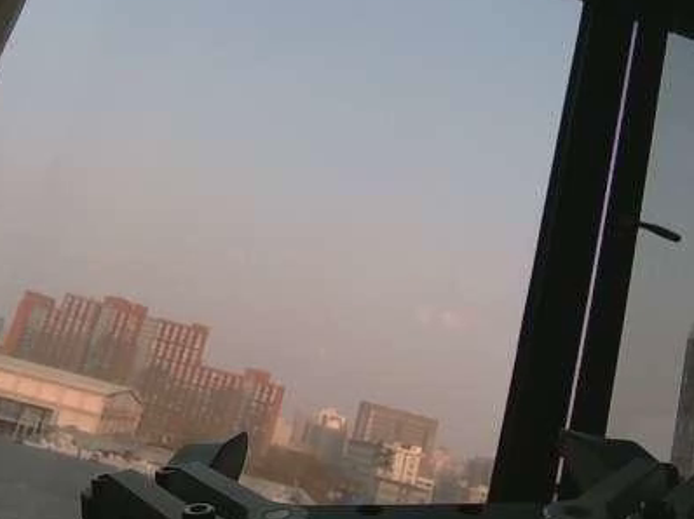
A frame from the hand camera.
In camera coordinates, the spot at (x=279, y=263) has a depth of 1.3 metres.
The spot at (x=272, y=82) lies at roughly 1.3 metres from the camera.
The spot at (x=227, y=422) has a depth from the camera of 1.2 metres.
